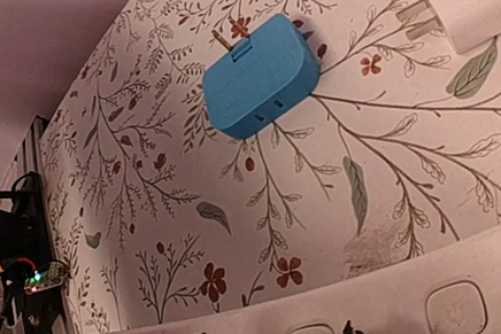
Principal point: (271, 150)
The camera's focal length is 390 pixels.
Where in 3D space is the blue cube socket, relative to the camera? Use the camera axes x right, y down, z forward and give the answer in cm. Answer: (0.0, -4.0, 19.7)
